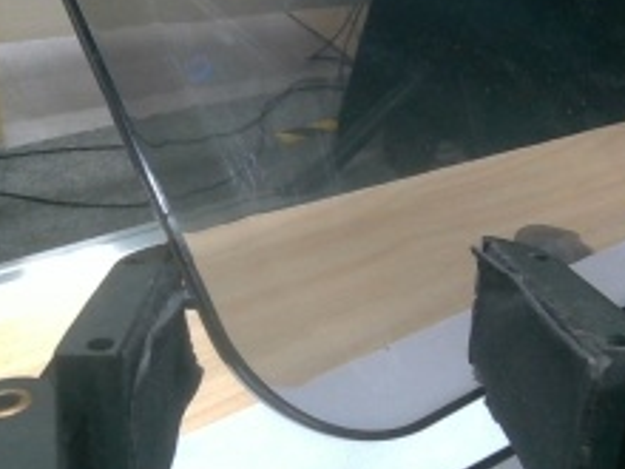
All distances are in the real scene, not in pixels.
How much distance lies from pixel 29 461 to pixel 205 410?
146 millimetres

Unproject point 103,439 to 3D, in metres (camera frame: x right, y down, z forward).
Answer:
(-0.024, 0.023, 0.068)

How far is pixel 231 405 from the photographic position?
20.0cm

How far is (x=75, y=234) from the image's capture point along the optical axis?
1.177m

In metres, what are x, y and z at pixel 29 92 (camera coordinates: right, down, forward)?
(-0.694, -0.349, 1.475)

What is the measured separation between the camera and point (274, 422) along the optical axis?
7.81 inches

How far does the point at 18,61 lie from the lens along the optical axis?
5.089ft

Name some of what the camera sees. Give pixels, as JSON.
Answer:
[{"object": "clear lid", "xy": [464, 123]}]

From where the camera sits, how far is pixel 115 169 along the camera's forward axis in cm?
135.2

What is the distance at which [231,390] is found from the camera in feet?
0.668

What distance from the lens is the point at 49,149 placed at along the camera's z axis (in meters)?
1.346

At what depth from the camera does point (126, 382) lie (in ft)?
0.220
